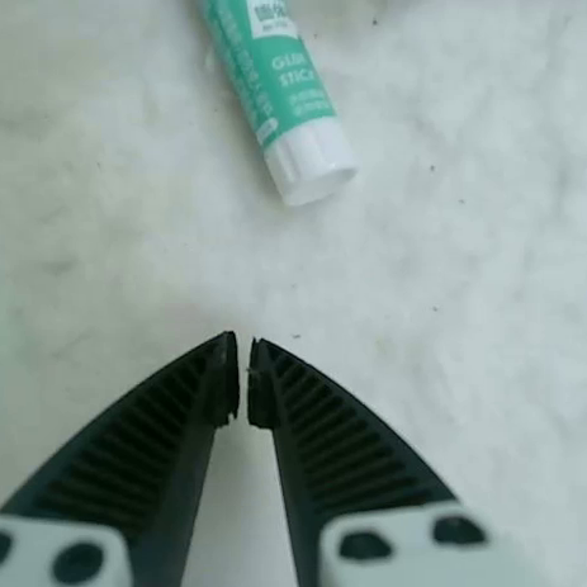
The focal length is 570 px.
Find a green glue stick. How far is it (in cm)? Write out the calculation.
Location: (273, 81)
Opposite edges: (238, 97), (312, 64)
Size in pixels = sqrt((312 - 238)**2 + (97 - 64)**2) = 81 px
Real size ~ 2.1 cm
Distance = focal length * real size / size in pixels = 570 * 2.1 / 81 = 14.8 cm
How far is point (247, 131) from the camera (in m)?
0.17
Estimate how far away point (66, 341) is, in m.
0.16
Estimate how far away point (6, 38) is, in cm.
17.2
